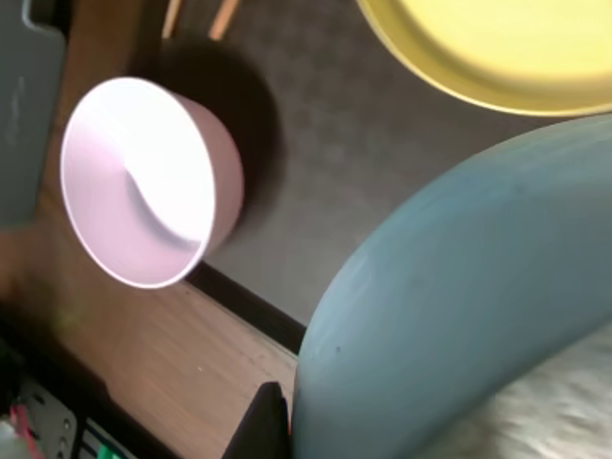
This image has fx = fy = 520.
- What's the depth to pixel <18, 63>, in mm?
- 342 millimeters
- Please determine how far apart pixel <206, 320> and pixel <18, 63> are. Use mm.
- 216 millimeters
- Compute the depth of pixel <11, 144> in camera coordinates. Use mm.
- 369 millimeters
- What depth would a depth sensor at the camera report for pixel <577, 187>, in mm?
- 80 millimeters
